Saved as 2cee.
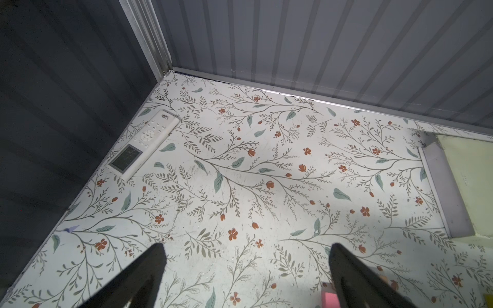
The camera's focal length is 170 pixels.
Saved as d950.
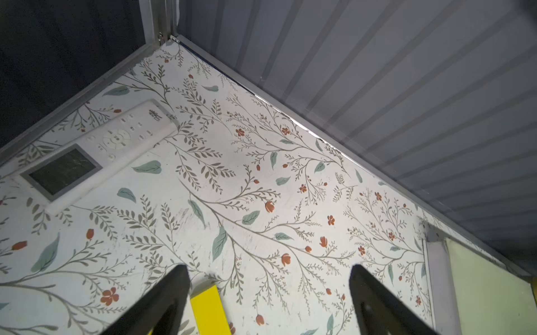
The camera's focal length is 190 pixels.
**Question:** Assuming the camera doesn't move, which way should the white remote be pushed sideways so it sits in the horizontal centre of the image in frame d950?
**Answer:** right

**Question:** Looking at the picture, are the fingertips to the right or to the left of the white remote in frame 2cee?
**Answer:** right

